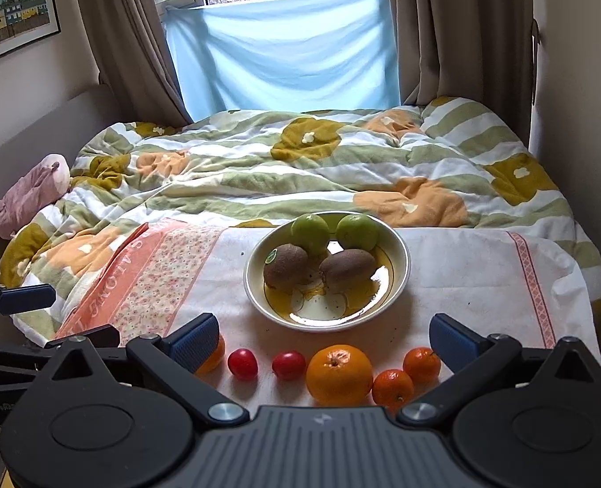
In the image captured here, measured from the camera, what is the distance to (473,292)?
0.36 meters

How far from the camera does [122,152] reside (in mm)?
1286

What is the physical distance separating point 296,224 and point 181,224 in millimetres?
288

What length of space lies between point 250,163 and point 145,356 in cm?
106.5

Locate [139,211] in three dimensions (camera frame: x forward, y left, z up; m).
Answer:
(1.034, 0.552, 0.109)

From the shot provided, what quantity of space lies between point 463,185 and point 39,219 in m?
1.36

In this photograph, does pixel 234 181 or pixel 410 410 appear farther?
pixel 234 181

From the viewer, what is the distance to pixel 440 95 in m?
1.14

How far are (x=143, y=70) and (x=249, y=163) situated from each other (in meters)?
0.93

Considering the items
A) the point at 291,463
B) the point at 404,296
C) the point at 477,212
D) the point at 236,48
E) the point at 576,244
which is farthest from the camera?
the point at 236,48

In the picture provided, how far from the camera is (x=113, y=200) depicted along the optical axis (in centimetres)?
107.3

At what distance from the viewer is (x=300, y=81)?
4.926ft

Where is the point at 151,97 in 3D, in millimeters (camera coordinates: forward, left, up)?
(1510, 809, 772)

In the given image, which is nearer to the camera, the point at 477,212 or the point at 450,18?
the point at 477,212

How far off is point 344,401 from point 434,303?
166 mm

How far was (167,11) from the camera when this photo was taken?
1318mm

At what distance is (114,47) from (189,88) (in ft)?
1.66

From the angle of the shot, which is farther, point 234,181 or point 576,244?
point 234,181

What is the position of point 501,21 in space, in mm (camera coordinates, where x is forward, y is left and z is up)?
(915, -798, 903)

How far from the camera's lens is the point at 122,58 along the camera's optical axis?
4.405ft

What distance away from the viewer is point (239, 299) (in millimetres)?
417

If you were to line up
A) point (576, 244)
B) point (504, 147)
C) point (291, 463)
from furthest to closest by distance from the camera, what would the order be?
point (504, 147), point (576, 244), point (291, 463)

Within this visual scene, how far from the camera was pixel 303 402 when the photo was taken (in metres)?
0.30
